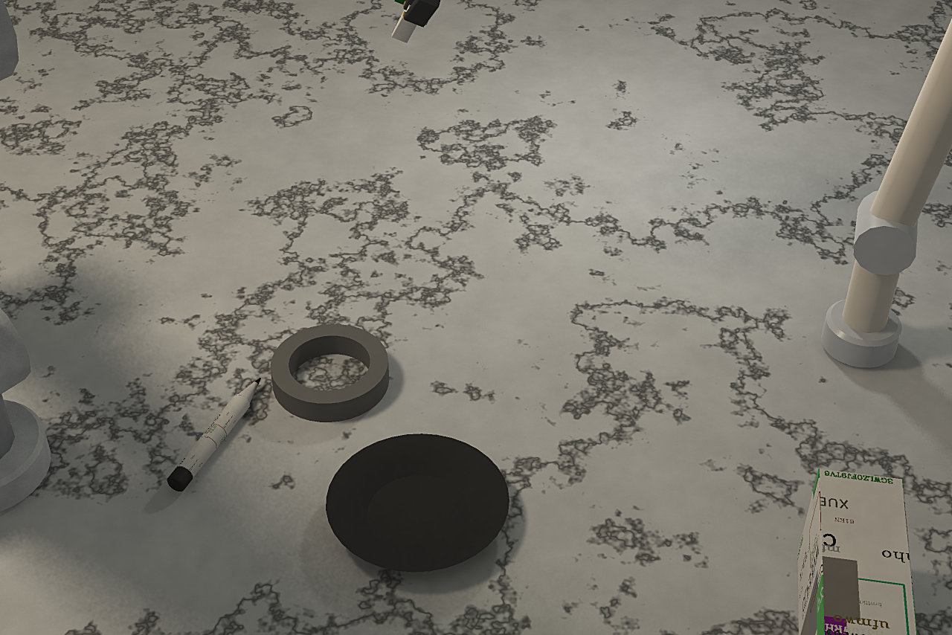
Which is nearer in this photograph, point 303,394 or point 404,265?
point 303,394

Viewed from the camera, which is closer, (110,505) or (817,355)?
(110,505)

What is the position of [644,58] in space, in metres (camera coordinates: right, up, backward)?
(0.217, 0.333, -1.739)

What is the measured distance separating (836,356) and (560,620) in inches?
16.21

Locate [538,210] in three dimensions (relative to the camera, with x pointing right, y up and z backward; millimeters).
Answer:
(68, 117, -1487)

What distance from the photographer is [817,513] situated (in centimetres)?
103.1

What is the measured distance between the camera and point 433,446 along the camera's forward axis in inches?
46.91

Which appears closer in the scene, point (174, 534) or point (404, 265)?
point (174, 534)

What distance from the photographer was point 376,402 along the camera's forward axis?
4.114 feet

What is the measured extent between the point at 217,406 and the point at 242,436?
4.9cm

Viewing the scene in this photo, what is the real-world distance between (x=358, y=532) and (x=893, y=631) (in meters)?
0.432

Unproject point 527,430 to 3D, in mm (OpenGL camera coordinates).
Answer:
(47, -102, -1231)

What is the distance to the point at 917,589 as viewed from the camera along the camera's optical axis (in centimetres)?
109.5

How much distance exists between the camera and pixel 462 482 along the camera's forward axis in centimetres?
117.2

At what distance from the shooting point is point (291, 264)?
4.639ft

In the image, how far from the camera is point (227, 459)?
1202 millimetres

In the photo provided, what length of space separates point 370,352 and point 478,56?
605 mm

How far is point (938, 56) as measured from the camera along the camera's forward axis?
3.624ft

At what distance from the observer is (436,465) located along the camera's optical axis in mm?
1185

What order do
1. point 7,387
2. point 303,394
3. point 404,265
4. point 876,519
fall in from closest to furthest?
point 876,519 < point 7,387 < point 303,394 < point 404,265

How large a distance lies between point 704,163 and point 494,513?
1.960ft

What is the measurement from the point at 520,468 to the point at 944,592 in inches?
14.34

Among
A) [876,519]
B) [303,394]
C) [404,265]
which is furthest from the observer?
[404,265]
